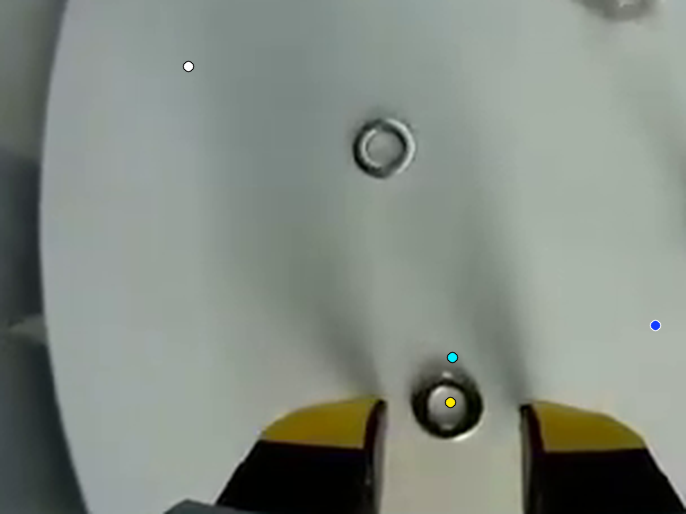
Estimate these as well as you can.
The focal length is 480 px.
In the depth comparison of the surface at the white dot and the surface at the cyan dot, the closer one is the surface at the cyan dot.
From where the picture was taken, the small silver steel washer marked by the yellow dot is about 12.6 cm away.
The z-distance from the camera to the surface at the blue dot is 11.6 cm.
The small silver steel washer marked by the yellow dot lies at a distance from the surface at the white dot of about 14.5 cm.
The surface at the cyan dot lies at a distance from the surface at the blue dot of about 6.0 cm.
